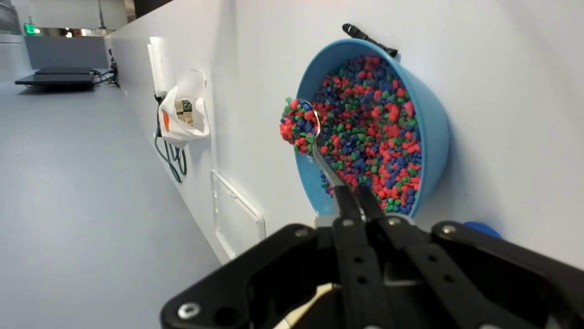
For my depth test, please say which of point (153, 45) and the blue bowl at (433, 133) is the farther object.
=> Point (153, 45), it's more distant.
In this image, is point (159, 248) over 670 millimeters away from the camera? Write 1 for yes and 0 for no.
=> 1
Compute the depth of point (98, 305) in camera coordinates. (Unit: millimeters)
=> Point (98, 305) sits about 888 millimeters away.
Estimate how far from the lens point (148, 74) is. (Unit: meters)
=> About 1.847 meters from the camera.
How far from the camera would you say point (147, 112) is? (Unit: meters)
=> Its depth is about 2.213 meters.
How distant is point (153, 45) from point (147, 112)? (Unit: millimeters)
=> Approximately 886 millimeters.
